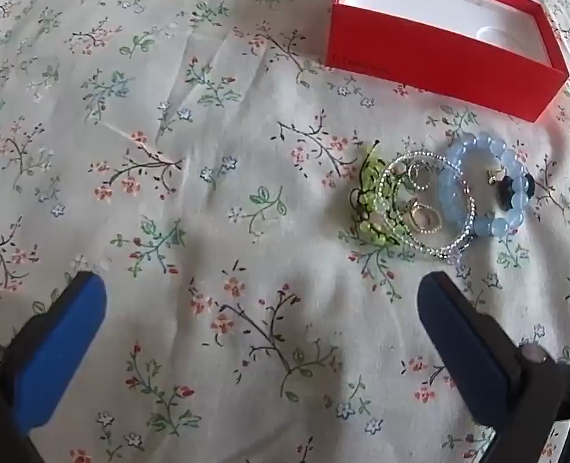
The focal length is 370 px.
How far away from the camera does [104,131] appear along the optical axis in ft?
0.716

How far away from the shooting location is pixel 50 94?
234 millimetres

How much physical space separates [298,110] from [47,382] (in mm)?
207

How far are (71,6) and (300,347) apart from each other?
1.196 ft

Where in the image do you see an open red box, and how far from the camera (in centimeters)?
(440, 71), 22.1 centimeters

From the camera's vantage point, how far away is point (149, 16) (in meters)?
0.259

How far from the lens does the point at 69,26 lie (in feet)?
0.856

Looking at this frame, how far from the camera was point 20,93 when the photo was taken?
9.38 inches

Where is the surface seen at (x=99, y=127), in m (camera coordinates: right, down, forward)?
(-0.125, -0.068, 0.220)

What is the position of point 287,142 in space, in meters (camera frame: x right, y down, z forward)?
(0.002, -0.054, 0.219)

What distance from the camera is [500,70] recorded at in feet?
0.665

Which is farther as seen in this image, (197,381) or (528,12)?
(528,12)

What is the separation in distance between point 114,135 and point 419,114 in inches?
8.05

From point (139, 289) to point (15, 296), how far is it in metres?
0.080

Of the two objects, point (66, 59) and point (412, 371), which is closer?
point (412, 371)

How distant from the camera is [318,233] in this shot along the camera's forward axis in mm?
206

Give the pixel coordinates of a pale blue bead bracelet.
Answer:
(484, 190)

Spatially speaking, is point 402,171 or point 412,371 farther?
point 402,171

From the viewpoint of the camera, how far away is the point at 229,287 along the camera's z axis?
0.188 metres
